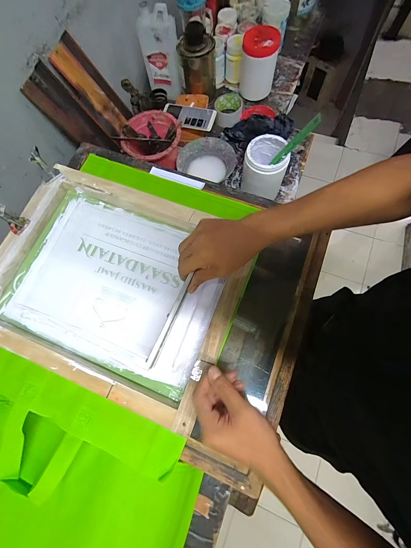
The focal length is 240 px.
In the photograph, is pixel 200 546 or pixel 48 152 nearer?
pixel 200 546

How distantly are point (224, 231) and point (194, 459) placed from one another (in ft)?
1.17

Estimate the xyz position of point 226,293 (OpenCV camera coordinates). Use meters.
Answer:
(0.036, 0.034, 0.406)

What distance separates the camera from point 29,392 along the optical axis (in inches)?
15.43

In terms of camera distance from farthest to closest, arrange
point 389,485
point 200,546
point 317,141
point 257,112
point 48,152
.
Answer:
point 317,141 → point 257,112 → point 48,152 → point 200,546 → point 389,485

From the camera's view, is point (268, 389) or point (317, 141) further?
point (317, 141)

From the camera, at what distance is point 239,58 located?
2.472 ft

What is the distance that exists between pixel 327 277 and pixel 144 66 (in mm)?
1288

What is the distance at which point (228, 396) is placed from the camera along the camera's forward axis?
286mm

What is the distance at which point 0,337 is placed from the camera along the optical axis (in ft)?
1.28

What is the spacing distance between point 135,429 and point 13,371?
0.24 m

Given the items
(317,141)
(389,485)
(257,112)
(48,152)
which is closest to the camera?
(389,485)

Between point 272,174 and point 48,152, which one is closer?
point 272,174

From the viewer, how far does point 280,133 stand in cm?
69.8

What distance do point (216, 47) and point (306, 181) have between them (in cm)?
112.1

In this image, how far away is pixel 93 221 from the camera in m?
0.50

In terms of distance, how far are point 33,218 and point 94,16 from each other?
0.57 m

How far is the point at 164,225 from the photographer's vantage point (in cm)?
49.2

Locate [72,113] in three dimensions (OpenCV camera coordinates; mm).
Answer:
(-323, -388, 579)

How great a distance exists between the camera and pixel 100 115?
639 mm

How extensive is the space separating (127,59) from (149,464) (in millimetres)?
986

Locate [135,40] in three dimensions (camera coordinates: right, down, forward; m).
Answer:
(-0.195, -0.642, 0.670)

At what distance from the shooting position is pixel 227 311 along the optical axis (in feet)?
1.32
